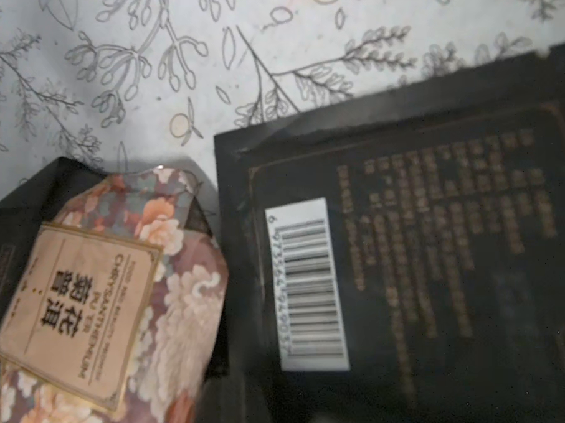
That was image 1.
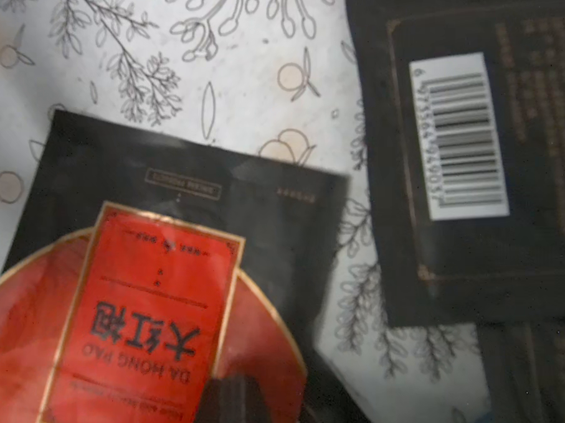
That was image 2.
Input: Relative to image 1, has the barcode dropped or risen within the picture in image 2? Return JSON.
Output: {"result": "risen"}
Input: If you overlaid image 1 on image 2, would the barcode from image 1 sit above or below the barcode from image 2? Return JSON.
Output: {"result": "below"}
